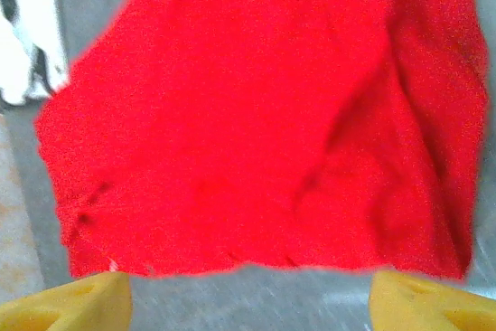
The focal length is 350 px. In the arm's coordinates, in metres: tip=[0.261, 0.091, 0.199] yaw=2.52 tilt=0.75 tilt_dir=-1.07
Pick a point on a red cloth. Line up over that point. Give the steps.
Red cloth: pixel (276, 109)
Spot straight below the gripper: (419, 180)
Offset right in the picture ≈ -0.109 m
Offset up in the picture ≈ 0.040 m
Picture right, in the arm's axes = (cos(yaw), sin(yaw)) = (cos(2.52), sin(2.52)) = (-0.813, 0.582)
Picture up, in the arm's axes = (-sin(yaw), cos(yaw)) = (-0.582, -0.813)
Move = offset right × picture right + offset up × picture up = -0.109 × (-0.813, 0.582) + 0.040 × (-0.582, -0.813) = (0.065, -0.096) m
Goal = tip + move = (0.261, 0.091) + (0.065, -0.096) = (0.326, -0.005) m
Distance to move = √(0.065² + (-0.096)²) = 0.116 m
Lined up before moving (within 0.02 m)? 0.116 ≥ 0.02, so no
